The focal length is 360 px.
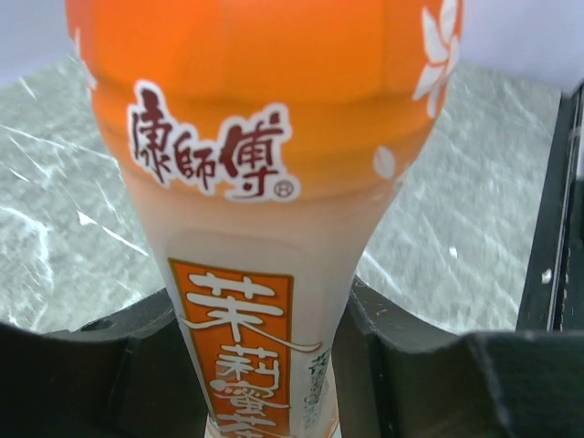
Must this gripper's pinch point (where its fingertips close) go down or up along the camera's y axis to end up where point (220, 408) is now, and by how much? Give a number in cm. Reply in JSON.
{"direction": "down", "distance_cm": 3.8}

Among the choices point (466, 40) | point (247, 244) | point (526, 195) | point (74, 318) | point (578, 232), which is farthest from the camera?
point (466, 40)

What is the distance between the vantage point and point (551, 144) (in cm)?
50.1

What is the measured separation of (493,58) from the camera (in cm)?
64.2

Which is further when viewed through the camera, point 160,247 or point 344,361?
point 344,361

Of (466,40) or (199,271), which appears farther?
(466,40)

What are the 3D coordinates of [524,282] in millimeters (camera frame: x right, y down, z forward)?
(234, 61, 354)

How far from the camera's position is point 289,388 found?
0.308 feet

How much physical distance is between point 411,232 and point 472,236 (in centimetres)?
6.7

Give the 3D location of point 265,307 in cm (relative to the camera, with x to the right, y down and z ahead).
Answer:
(-0.5, 1.7, 7.2)

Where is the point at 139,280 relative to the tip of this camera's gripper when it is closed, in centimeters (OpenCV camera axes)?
(-13.5, 3.7, 18.1)

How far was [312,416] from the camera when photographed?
11.3cm

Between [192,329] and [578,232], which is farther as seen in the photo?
[578,232]

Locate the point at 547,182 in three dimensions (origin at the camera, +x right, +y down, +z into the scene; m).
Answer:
(0.328, -0.049, 0.450)

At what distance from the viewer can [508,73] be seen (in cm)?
64.3

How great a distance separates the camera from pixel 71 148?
43.2 cm

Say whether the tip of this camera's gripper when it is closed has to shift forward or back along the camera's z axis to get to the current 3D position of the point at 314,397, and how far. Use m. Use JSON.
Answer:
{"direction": "back", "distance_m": 0.045}

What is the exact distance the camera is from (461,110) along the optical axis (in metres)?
0.531

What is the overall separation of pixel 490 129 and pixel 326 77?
1.811 feet

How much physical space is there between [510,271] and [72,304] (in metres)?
0.420

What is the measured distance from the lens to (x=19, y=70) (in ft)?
1.710

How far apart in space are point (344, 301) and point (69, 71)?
61.8cm

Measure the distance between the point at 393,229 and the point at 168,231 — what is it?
1.144 feet

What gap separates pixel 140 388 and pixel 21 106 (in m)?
0.561

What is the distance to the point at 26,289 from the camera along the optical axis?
1.041 ft

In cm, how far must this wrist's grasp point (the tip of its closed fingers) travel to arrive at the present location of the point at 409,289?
23.1

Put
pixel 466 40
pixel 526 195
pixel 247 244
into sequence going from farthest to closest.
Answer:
pixel 466 40 → pixel 526 195 → pixel 247 244
